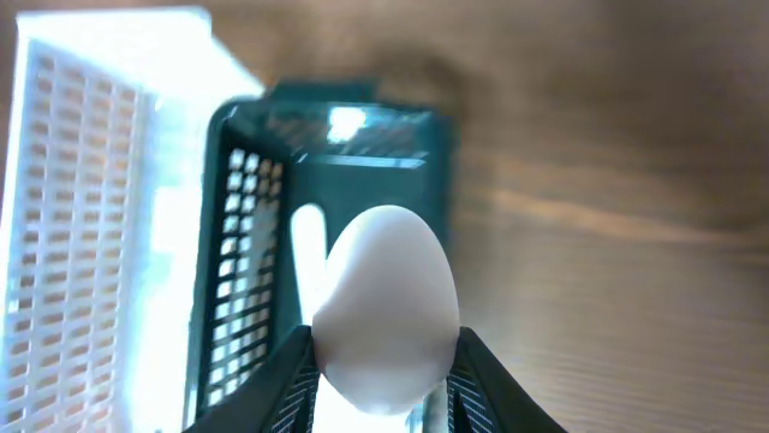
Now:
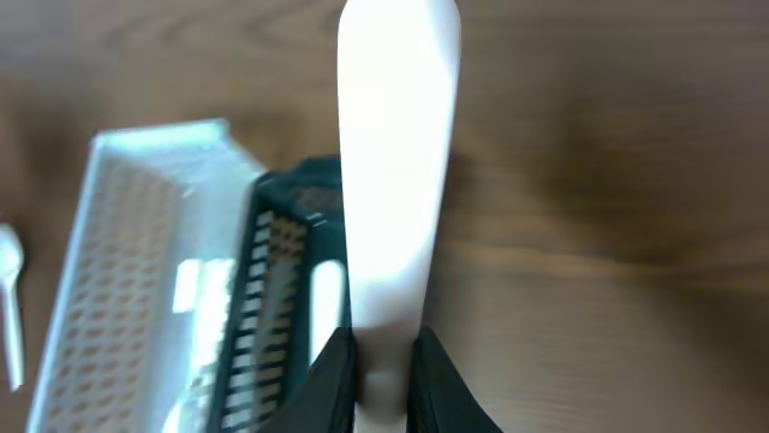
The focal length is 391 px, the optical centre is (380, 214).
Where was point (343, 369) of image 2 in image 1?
on the gripper
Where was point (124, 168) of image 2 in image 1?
[68, 66]
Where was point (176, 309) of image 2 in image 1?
[154, 249]
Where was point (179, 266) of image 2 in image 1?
[155, 196]
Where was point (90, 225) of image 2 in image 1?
[28, 145]
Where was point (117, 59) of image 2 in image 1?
out of view
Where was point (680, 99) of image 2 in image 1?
out of view
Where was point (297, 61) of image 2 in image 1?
out of view
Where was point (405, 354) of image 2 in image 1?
on the gripper
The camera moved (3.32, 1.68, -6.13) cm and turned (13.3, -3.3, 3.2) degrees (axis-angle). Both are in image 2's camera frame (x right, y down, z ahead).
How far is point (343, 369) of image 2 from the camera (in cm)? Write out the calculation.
Match in image 1: it moves with the camera, so can't triangulate
Estimated depth ≈ 7.5 cm
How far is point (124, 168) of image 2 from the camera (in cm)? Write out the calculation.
Match in image 1: (68, 66)
Lens distortion: small
Corrected for the turn = (68, 66) rotated by (-13.3, 3.3, -3.2) degrees = (113, 182)
Disparity in y = 182 − 168 = 14 px
Pixels from centre = 182 − 214 = -32 px
Depth = (focal length × move down − pixels from centre × move ahead) ÷ disparity = (391 × 1.68 − (-32) × (-6.13)) ÷ 14 = (656.88 − 196.16) ÷ 14 = 460.72 ÷ 14 = 32.9 cm
